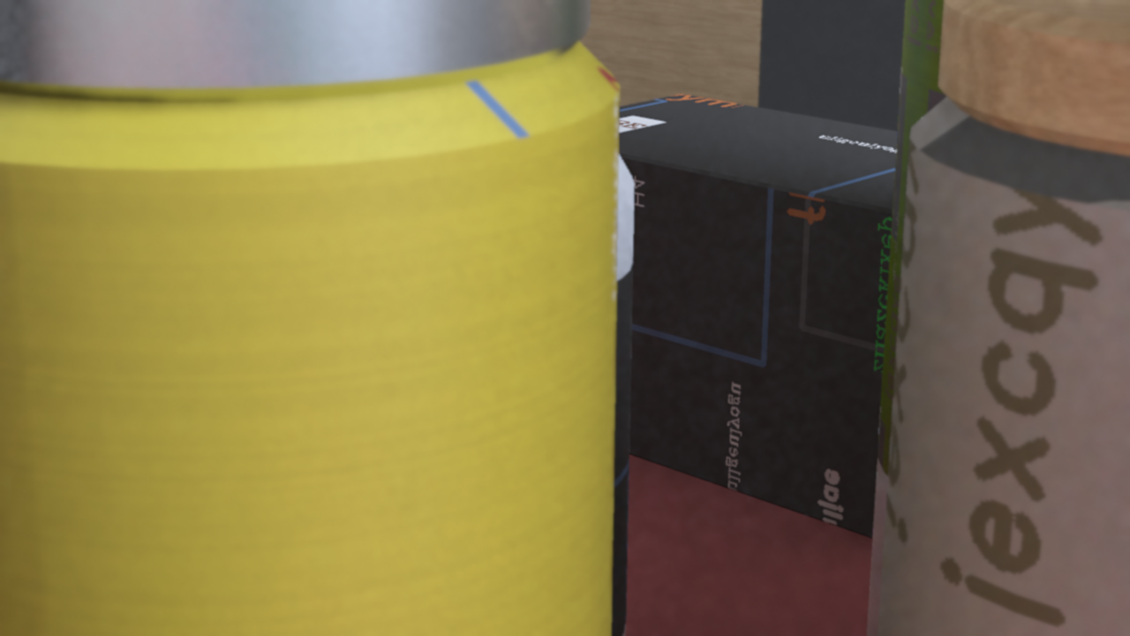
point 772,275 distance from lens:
0.412 metres.
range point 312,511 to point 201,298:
0.025 metres.
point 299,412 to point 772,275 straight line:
0.242 metres.
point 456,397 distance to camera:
0.188 metres.
